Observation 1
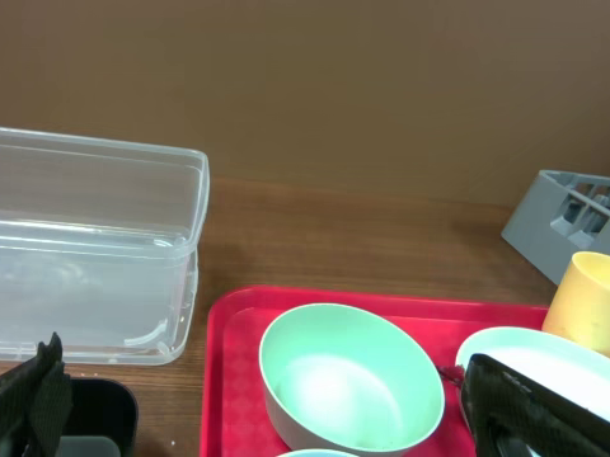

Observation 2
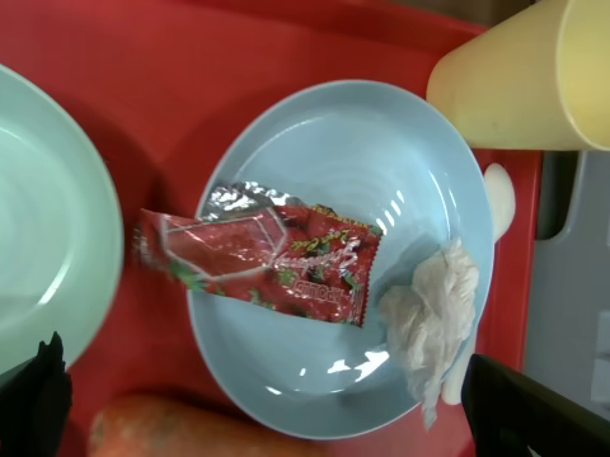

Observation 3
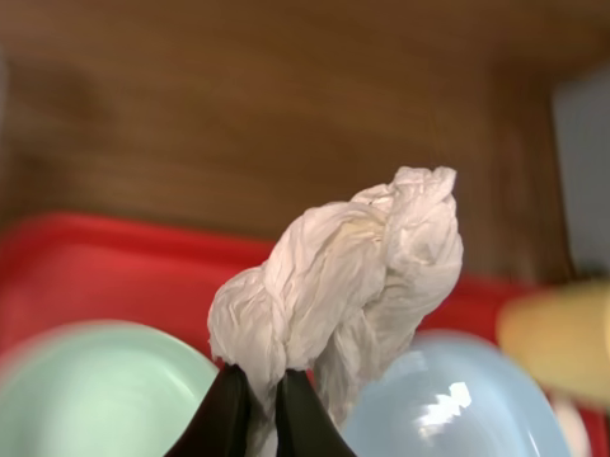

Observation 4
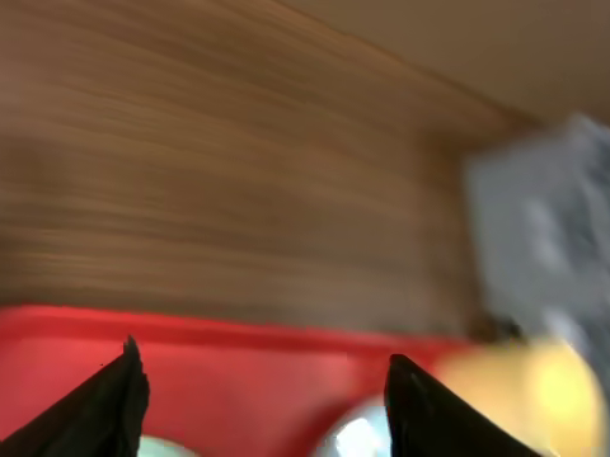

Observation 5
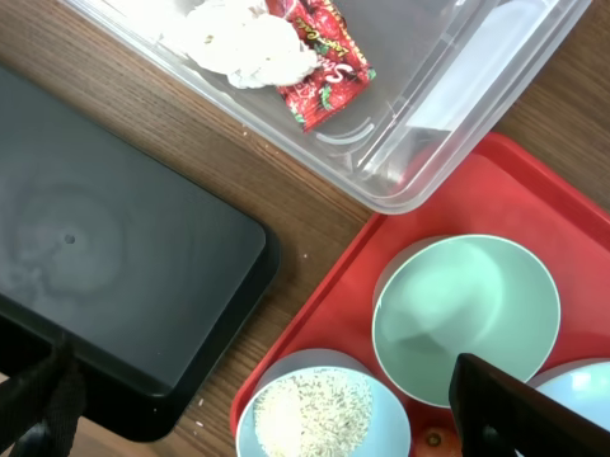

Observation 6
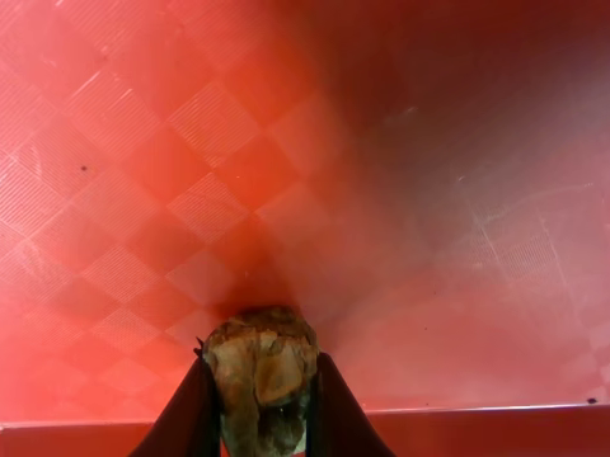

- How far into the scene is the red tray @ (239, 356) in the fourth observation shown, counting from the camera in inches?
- approximately 10.1 inches
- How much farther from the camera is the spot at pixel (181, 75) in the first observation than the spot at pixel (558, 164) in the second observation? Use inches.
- 10.0 inches
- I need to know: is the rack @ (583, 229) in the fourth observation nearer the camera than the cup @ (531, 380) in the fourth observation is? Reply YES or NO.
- NO
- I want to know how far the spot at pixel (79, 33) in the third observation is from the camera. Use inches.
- approximately 9.3 inches
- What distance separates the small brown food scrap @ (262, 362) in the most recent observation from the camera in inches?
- approximately 3.2 inches
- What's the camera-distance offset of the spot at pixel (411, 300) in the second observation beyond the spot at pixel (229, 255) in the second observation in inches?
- approximately 2.7 inches
